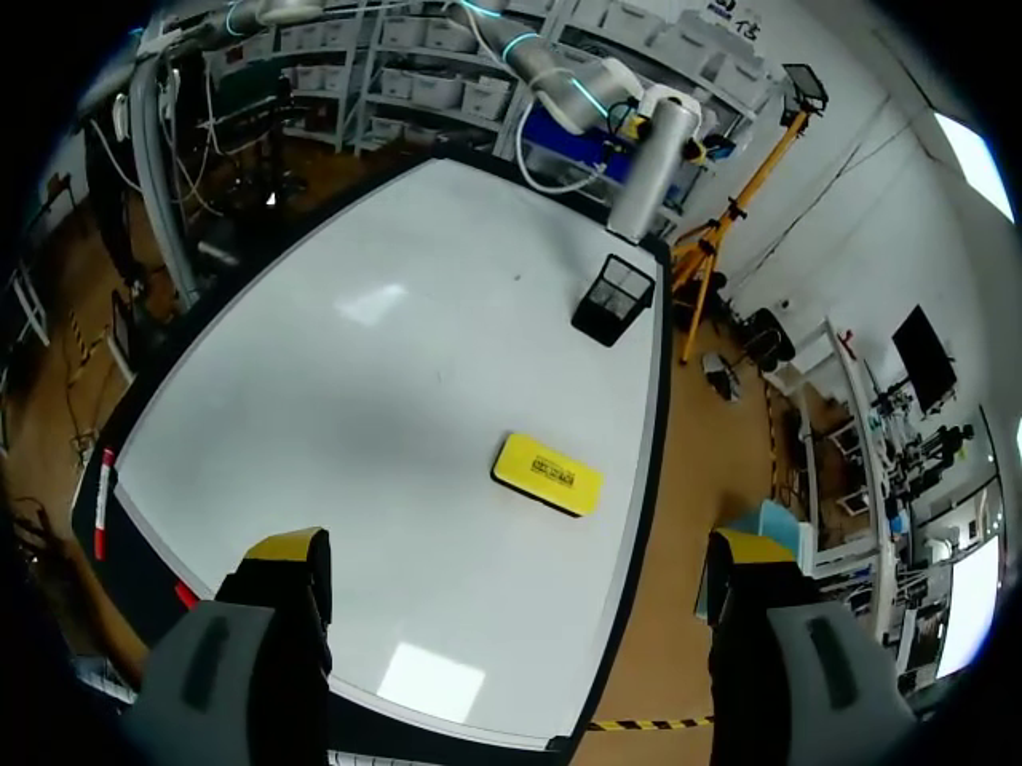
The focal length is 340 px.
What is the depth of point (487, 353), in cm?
40.4
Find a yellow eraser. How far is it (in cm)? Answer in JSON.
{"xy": [554, 479], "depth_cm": 32.2}
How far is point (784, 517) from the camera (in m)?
1.067
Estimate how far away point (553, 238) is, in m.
0.586
